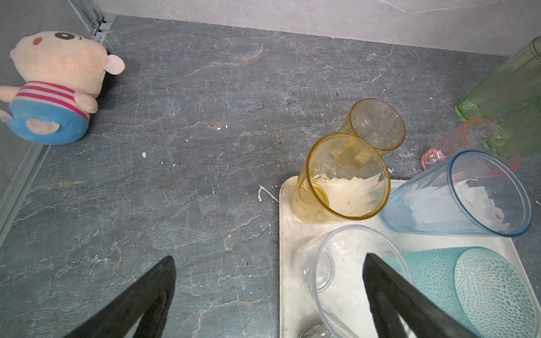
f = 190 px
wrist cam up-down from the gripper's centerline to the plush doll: 0.081 m up
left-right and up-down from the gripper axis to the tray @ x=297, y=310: 0.038 m right / 0.195 m down
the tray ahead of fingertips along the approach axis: 0.081 m
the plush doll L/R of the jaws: Left
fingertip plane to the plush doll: 0.250 m
